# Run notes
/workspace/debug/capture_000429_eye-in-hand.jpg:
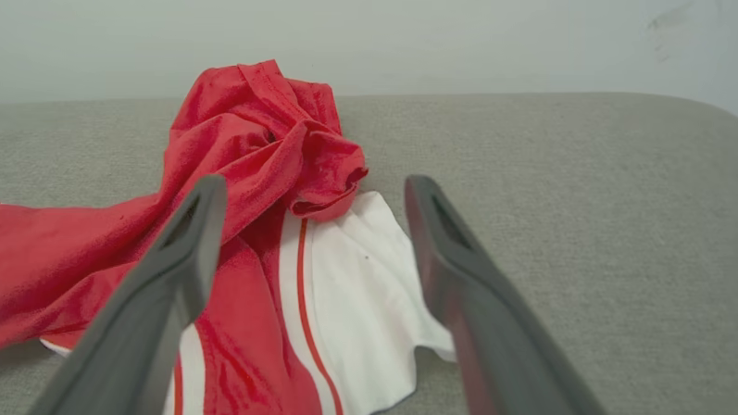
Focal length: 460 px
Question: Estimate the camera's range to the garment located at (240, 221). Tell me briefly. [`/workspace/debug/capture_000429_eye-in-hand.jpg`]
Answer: It's 232 millimetres away.

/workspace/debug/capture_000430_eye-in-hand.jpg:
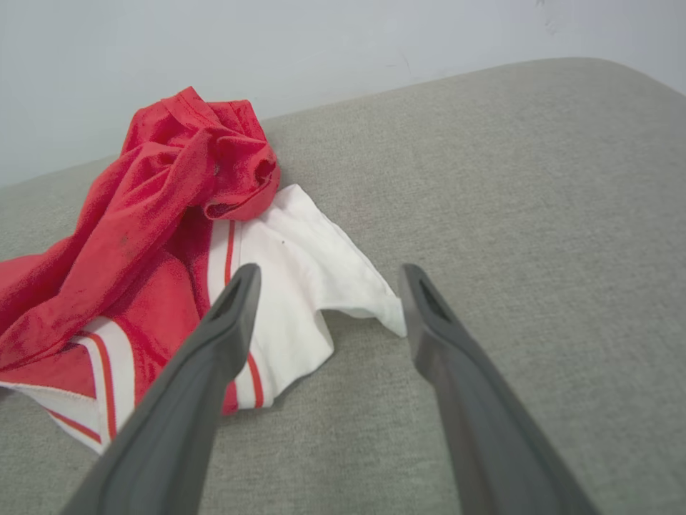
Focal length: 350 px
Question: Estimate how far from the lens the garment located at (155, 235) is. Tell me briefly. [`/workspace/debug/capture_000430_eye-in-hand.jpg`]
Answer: Close to 186 millimetres.

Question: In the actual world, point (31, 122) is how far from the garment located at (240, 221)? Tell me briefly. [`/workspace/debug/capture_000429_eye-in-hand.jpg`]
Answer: Around 338 millimetres.

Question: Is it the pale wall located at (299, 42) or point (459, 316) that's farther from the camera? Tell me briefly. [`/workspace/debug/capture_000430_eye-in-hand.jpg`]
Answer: The pale wall located at (299, 42), it's more distant.

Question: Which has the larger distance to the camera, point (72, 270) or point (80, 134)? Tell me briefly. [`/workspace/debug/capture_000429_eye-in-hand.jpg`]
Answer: Probably point (80, 134).

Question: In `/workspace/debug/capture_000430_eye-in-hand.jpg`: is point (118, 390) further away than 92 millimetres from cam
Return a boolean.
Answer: true

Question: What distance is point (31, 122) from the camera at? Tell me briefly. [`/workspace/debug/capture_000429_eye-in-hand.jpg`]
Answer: Estimated at 409 millimetres.

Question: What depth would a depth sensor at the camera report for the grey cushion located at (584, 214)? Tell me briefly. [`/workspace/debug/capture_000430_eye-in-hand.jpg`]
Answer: Somewhere near 205 millimetres.

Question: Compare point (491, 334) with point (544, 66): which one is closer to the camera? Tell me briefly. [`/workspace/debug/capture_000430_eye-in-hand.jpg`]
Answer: Point (491, 334) is in front.

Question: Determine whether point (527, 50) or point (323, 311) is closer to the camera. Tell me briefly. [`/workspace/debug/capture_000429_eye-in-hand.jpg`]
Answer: Point (323, 311) sits closer.

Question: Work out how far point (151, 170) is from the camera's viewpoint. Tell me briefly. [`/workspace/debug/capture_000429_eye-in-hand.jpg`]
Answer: Its depth is about 336 millimetres.

